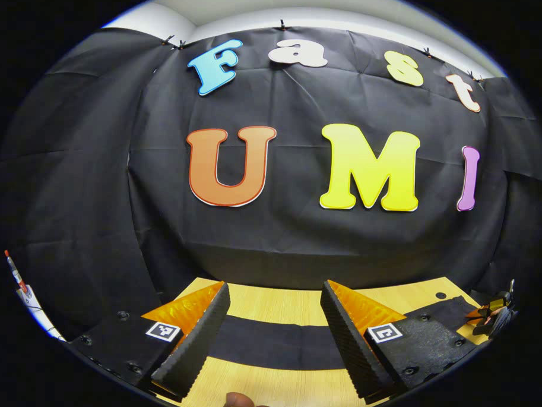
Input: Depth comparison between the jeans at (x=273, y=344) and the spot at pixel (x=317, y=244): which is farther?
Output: spot at pixel (x=317, y=244)
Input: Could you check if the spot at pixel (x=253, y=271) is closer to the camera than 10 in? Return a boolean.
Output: False
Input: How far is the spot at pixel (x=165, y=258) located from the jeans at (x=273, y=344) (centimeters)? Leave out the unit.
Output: 47.6
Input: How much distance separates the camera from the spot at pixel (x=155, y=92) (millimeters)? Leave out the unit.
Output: 497
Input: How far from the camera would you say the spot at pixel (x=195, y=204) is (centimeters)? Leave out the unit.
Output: 54.9
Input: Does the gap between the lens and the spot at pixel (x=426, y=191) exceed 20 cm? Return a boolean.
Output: True
